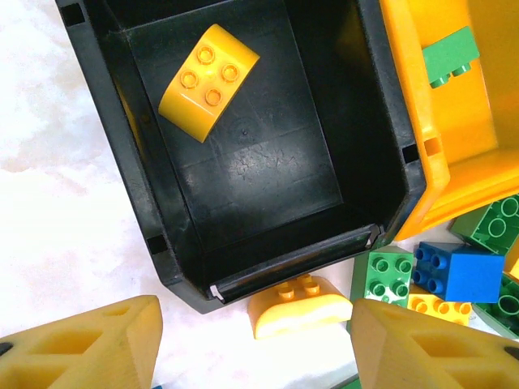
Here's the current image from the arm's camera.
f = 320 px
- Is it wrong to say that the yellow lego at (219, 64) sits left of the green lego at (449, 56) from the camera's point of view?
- no
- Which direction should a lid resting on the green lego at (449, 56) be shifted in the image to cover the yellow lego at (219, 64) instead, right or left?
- left
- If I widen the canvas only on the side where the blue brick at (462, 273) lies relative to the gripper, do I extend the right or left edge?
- right
